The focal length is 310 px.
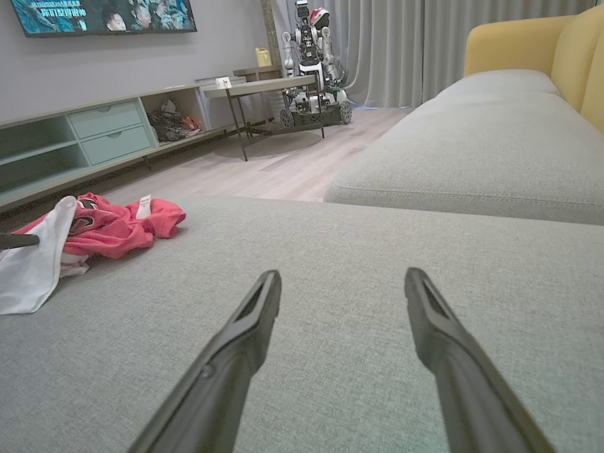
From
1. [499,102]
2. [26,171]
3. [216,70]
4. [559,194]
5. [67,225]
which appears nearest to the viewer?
[67,225]

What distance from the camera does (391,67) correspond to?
2957mm

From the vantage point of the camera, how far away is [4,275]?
335 mm

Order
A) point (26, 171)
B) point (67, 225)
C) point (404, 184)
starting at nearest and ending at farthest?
point (67, 225) → point (404, 184) → point (26, 171)

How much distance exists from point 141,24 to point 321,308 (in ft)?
8.309

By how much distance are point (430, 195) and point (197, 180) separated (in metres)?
1.614

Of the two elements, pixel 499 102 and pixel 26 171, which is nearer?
pixel 499 102

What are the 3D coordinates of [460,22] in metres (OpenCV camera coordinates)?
(1.343, -1.739, 2.490)

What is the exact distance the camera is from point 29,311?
1.031 ft

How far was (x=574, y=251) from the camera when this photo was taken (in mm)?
235

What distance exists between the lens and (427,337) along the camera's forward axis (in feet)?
0.270

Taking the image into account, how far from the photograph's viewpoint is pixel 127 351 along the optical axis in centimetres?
23.9

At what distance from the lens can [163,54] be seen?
7.579ft

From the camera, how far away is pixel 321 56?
8.183 feet

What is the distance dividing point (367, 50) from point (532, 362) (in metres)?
3.441

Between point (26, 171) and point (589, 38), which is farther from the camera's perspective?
point (26, 171)

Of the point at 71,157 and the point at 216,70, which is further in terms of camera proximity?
the point at 216,70

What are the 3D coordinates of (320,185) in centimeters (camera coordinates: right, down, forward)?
(9.0, -19.2, 147.6)

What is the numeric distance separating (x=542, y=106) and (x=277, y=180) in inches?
46.41

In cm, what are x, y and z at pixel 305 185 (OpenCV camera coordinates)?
(2.0, -19.6, 151.3)

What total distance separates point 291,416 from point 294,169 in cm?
165.6

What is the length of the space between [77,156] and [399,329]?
2178 millimetres

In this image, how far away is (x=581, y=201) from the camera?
0.382m
